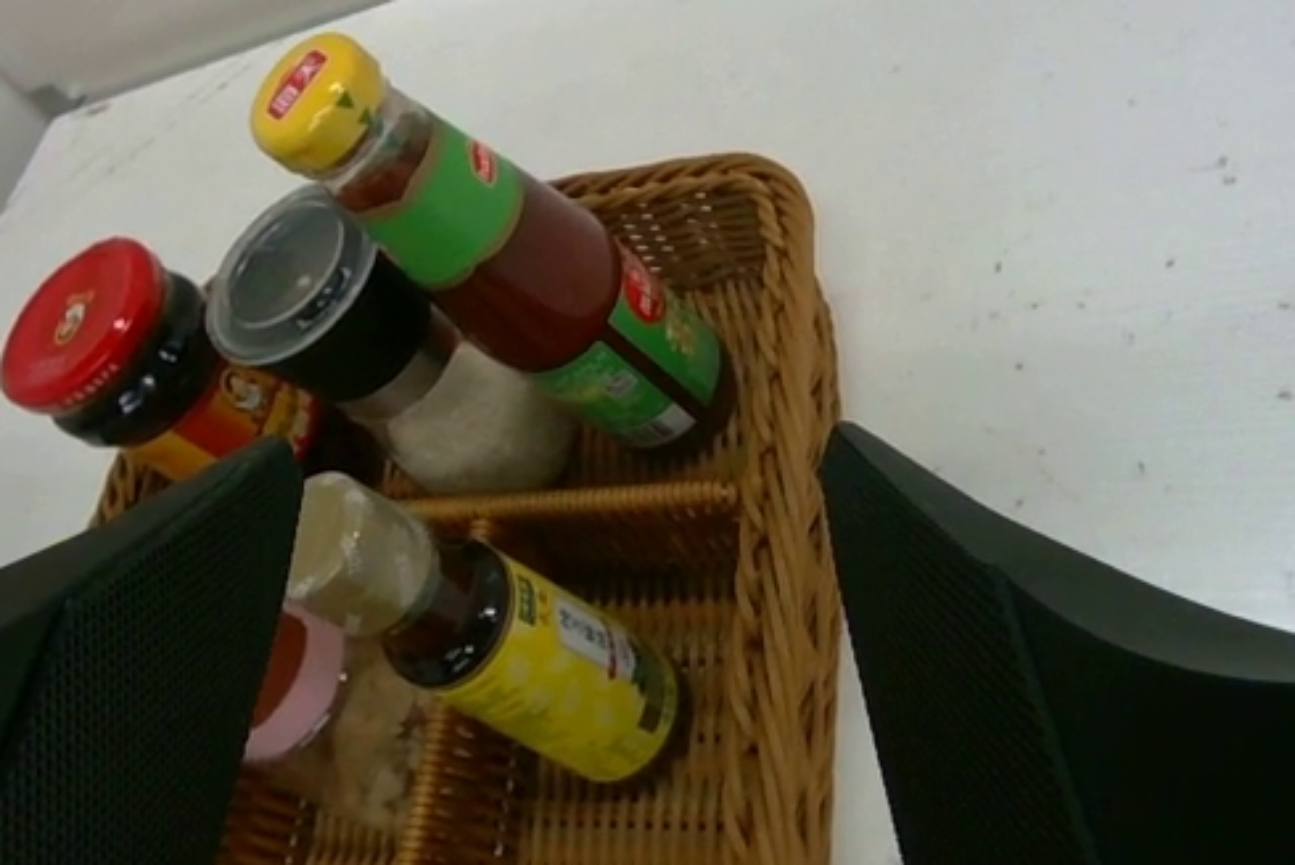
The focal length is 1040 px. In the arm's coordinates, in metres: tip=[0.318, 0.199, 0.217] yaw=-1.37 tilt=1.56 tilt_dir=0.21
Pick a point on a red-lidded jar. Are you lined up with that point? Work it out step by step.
Red-lidded jar: pixel (109, 355)
Where the gripper would land, going straight down: (913, 785)
Offset right in the picture ~ -0.194 m
Offset up in the picture ~ 0.119 m
Picture right, in the arm's axes = (cos(yaw), sin(yaw)) = (cos(-1.37), sin(-1.37)) = (0.199, -0.980)
Picture up, in the arm's axes = (-sin(yaw), cos(yaw)) = (0.980, 0.199)
Move = offset right * picture right + offset up * picture up = -0.194 * (0.199, -0.980) + 0.119 * (0.980, 0.199) = (0.078, 0.214) m
New position = tip + move = (0.318, 0.199) + (0.078, 0.214) = (0.396, 0.413) m
Distance to move = sqrt(0.078**2 + 0.214**2) = 0.228 m
Lined up (within 0.02 m)? 0.228 >= 0.02, so no
